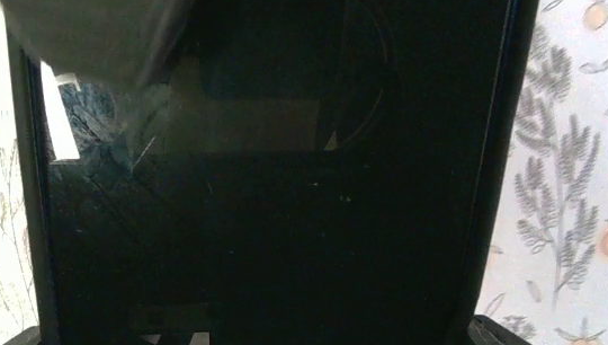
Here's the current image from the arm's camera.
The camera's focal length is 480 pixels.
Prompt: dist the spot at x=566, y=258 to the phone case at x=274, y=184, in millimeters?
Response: 166 mm

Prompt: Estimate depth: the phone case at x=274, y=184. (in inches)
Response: 3.3 in

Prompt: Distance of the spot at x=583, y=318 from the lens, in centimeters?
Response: 21.1 cm

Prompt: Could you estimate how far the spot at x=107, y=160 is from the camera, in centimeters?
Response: 7.7 cm

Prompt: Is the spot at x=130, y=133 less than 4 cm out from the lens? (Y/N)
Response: N

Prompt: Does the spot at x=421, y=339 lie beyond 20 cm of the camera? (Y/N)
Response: N

